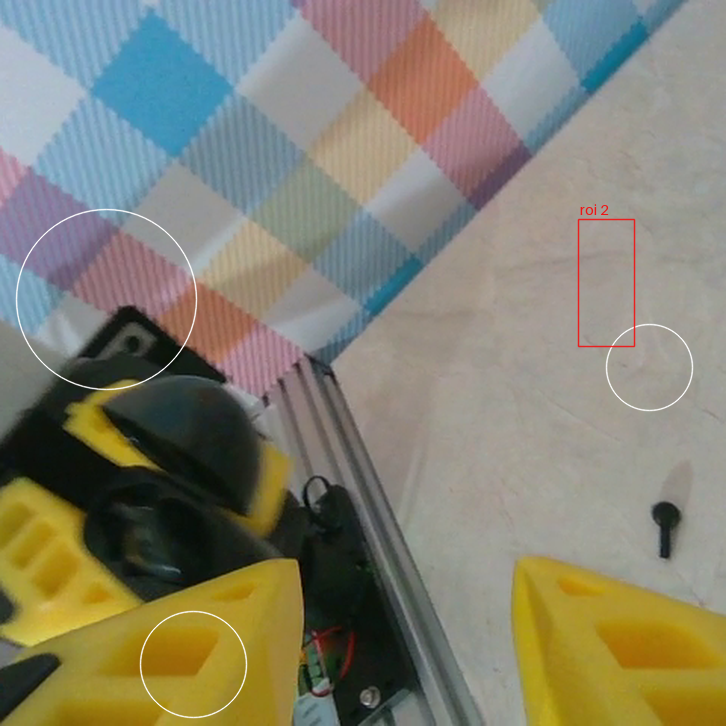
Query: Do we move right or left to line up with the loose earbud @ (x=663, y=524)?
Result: right
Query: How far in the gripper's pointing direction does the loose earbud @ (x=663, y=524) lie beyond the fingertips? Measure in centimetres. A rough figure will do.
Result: 20
